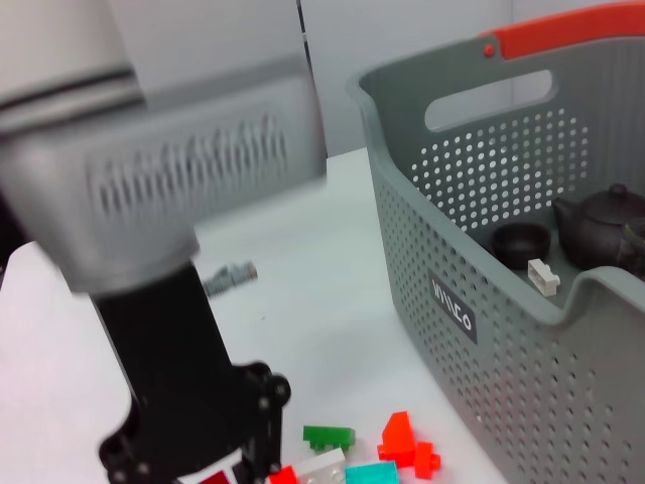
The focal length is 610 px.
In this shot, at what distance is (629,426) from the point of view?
223 millimetres

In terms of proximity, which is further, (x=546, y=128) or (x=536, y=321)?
(x=546, y=128)

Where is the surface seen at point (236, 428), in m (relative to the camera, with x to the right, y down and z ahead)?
(-0.042, 0.083, 0.280)

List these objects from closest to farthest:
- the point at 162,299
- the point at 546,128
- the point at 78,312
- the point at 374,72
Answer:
1. the point at 162,299
2. the point at 374,72
3. the point at 546,128
4. the point at 78,312

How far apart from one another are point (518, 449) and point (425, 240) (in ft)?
0.396

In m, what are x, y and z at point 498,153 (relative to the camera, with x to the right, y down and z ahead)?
(0.141, -0.076, 0.509)

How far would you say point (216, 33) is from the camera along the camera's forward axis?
0.813 m

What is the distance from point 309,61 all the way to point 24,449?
613 millimetres

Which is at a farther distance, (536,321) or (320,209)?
(320,209)

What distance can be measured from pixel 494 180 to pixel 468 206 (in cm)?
3.0

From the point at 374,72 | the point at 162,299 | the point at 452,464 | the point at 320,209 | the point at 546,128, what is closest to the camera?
the point at 162,299

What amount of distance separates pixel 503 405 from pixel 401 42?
2.181ft

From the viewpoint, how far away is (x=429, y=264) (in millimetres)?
355

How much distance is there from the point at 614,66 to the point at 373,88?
201 millimetres

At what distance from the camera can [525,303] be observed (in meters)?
0.249

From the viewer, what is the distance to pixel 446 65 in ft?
1.510

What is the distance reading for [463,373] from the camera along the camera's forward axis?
357mm

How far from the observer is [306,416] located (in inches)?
16.93

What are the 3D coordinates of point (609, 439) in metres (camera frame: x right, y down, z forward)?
(0.109, 0.075, 0.239)

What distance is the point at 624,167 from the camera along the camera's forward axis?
0.530m

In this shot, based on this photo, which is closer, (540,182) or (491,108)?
(540,182)

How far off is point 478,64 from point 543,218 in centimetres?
16.0

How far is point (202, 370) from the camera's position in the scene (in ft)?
0.855
